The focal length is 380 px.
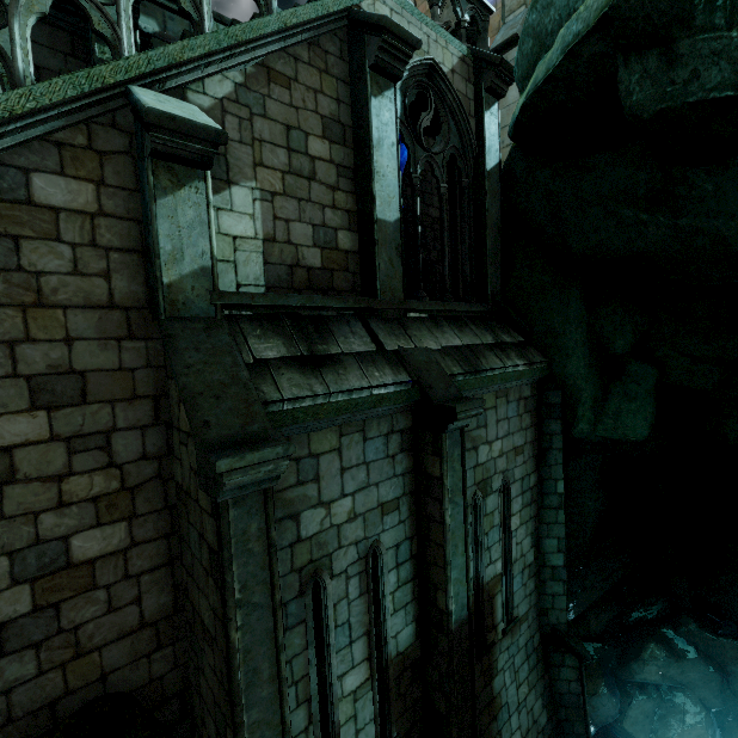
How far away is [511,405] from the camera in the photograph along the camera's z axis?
25.1ft

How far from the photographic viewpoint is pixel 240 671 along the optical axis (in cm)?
354

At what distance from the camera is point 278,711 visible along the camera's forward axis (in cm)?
381

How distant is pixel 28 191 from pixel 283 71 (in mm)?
3679

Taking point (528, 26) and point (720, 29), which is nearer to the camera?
point (720, 29)

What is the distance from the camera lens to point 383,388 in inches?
201

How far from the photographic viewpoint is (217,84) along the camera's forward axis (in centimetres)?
485

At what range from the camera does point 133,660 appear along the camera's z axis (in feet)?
14.3

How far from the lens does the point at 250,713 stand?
3616 mm

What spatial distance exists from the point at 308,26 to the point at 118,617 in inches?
316

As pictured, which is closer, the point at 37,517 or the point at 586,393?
the point at 37,517

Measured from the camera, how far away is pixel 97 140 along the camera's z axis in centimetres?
406

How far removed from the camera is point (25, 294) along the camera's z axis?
372 cm

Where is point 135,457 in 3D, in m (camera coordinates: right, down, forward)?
(-2.62, 1.01, 4.34)

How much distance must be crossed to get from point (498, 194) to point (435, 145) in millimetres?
1792

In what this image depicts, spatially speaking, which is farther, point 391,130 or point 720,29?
point 391,130

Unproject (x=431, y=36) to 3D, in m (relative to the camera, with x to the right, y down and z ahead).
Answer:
(1.20, -6.22, 7.15)

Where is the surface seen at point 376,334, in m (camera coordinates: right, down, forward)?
(0.13, -0.51, 5.74)

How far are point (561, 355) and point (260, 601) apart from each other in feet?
23.2

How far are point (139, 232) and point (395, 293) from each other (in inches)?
144

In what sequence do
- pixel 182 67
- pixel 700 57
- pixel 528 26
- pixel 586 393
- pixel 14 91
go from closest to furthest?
pixel 14 91, pixel 700 57, pixel 182 67, pixel 528 26, pixel 586 393

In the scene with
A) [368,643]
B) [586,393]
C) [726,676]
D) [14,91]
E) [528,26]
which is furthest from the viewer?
[726,676]

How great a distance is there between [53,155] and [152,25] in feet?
14.4
